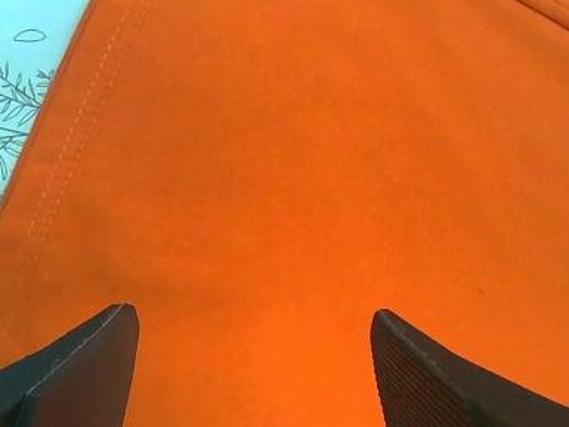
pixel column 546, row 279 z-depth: 10.9 inches
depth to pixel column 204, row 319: 9.2 inches
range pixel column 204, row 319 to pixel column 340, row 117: 4.0 inches
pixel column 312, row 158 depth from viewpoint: 9.7 inches
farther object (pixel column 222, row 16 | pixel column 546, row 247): pixel column 546, row 247
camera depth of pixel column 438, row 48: 10.3 inches
